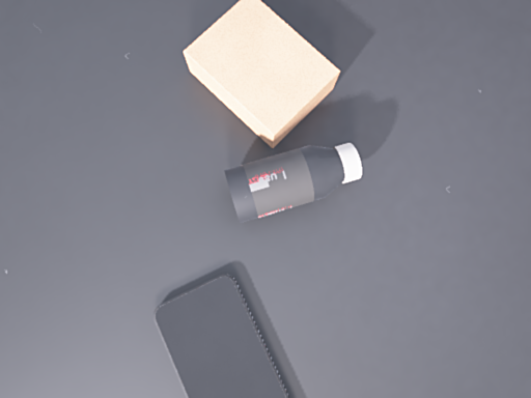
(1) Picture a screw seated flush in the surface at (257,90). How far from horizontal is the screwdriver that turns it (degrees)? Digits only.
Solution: 90
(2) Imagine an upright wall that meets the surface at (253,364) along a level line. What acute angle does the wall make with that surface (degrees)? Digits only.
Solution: 90
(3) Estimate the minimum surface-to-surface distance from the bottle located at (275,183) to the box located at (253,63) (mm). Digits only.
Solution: 13
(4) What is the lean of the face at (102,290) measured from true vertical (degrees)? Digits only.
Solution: 90
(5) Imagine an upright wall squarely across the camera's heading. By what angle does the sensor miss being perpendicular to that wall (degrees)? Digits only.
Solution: 10
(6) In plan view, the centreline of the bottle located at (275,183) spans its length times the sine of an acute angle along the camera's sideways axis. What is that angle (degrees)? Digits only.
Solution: 68
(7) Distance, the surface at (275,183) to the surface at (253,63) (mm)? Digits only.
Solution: 104
